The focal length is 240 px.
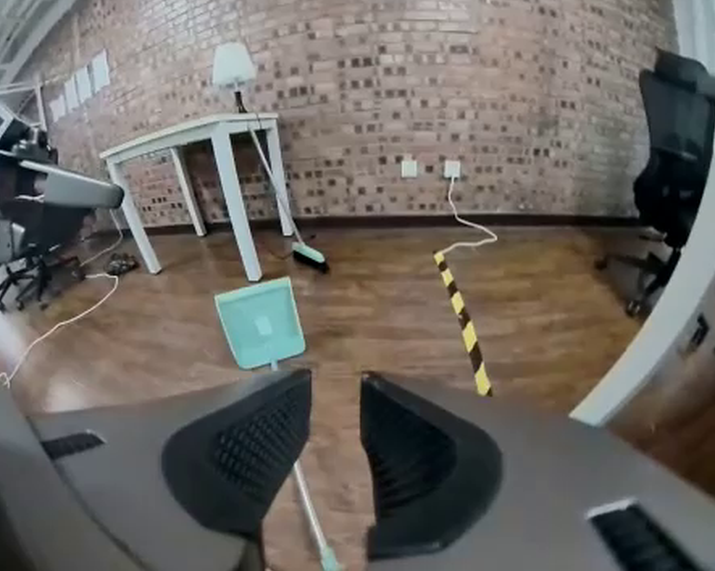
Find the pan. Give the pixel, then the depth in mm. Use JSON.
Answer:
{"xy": [259, 320], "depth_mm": 723}

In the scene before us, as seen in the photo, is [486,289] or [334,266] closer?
[486,289]

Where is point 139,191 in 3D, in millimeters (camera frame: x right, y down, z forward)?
(-1742, -694, 1410)

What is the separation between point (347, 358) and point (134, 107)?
6.902 ft

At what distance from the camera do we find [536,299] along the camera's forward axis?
0.877m

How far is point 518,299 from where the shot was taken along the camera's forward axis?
89.1 centimetres

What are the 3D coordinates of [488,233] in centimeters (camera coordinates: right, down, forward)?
(79.7, -29.8, 135.6)

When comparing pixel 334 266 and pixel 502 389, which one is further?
pixel 334 266

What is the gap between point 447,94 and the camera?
988 mm

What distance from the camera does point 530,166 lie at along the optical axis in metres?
1.162

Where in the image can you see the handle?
[307, 513]

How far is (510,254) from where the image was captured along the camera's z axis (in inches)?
45.35

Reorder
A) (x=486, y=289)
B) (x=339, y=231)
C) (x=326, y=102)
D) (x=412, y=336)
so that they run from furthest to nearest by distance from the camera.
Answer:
(x=339, y=231) > (x=326, y=102) > (x=486, y=289) > (x=412, y=336)

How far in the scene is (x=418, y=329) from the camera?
82.7 centimetres

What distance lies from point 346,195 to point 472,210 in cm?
77.8

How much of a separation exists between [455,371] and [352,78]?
1.379 meters

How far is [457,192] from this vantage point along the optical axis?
1309mm

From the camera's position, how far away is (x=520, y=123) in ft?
3.362

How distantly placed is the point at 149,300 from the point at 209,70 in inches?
53.08
